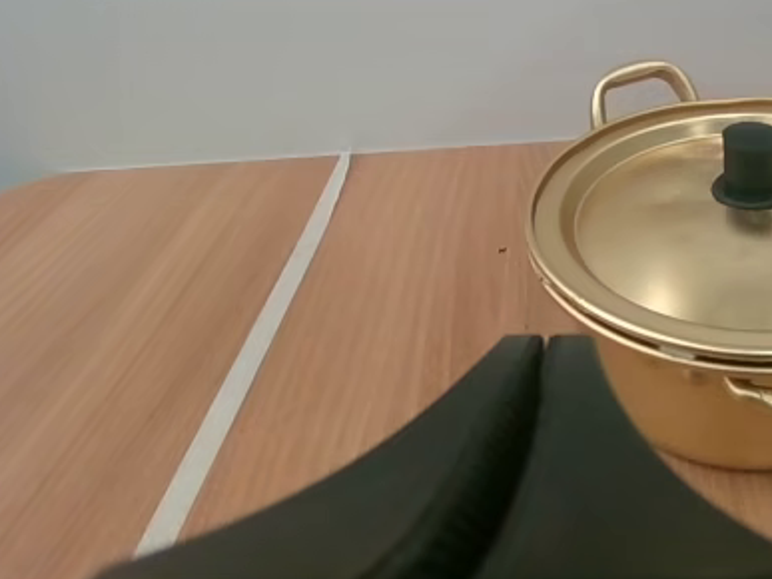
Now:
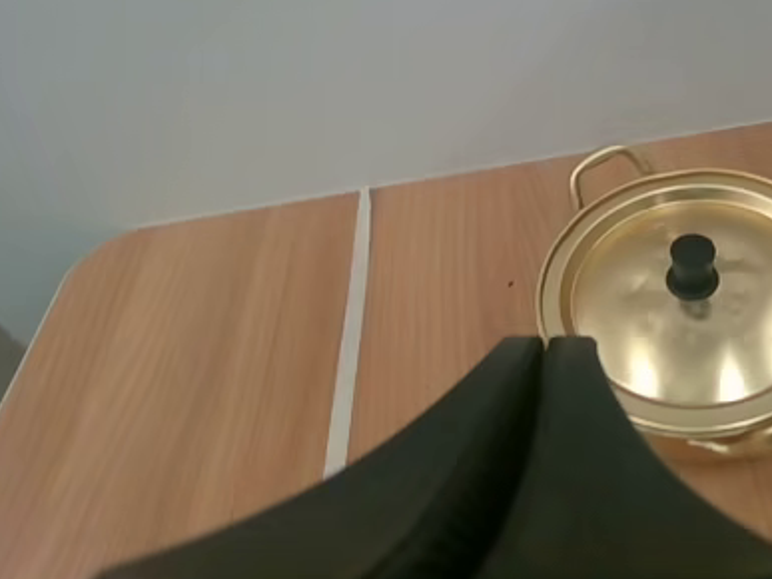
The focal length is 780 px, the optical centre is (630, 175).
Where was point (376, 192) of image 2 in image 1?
[358, 157]
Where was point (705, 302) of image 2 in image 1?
[766, 214]
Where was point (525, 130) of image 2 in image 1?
[546, 97]
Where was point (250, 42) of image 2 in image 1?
out of view
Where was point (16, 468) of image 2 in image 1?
out of view
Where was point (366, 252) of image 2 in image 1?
[330, 210]
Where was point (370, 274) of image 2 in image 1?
[328, 230]
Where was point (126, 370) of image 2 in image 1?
out of view
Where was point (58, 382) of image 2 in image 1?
out of view
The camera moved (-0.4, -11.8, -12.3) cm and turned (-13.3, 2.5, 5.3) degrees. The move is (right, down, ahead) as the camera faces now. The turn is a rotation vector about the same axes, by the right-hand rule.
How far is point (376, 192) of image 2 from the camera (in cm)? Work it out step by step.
In image 1: (358, 157)
Lens distortion: small
Corrected for the turn = (358, 157) rotated by (13.3, -2.5, -5.3) degrees = (301, -2)
Disparity in y = -2 − 192 = -194 px
Pixels from centre = -2 − 175 = -177 px
Depth = (focal length × move down − pixels from centre × move ahead) / disparity = (780 × (-11.8) − (-177) × (-12.3)) / (-194) = (-9204 − 2177.1) / (-194) = -11381.1 / (-194) = 58.7 cm
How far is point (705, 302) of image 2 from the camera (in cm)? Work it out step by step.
In image 1: (766, 214)
Lens distortion: small
Corrected for the turn = (766, 214) rotated by (13.3, -2.5, -5.3) degrees = (728, 20)
Disparity in y = 20 − 302 = -282 px
Pixels from centre = 20 − 175 = -155 px
Depth = (focal length × move down − pixels from centre × move ahead) / disparity = (780 × (-11.8) − (-155) × (-12.3)) / (-282) = (-9204 − 1906.5) / (-282) = -11110.5 / (-282) = 39.4 cm
